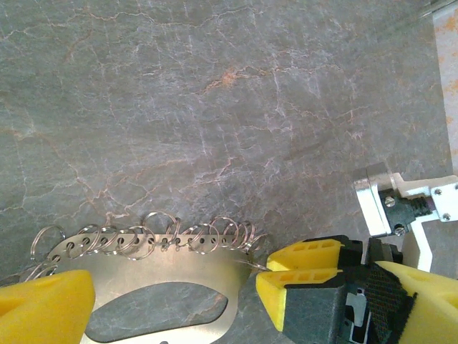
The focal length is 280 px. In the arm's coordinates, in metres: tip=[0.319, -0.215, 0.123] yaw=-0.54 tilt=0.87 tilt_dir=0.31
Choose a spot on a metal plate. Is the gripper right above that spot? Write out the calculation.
Metal plate: pixel (118, 276)
Going straight down, the gripper lands at: (126, 250)
Offset right in the image ≈ -0.004 m
Offset up in the image ≈ -0.016 m
Image right, in the arm's axes = (cos(yaw), sin(yaw)) = (cos(-0.54), sin(-0.54)) = (0.858, -0.514)
Image up, in the arm's axes = (-sin(yaw), cos(yaw)) = (0.514, 0.858)
Move = offset right × image right + offset up × image up = -0.004 × (0.858, -0.514) + (-0.016) × (0.514, 0.858) = (-0.012, -0.012) m
New position = tip + move = (0.319, -0.215) + (-0.012, -0.012) = (0.307, -0.227) m
Distance to move = √((-0.012)² + (-0.012)²) = 0.017 m
Lined up (within 0.02 m)? 0.017 < 0.02, so yes
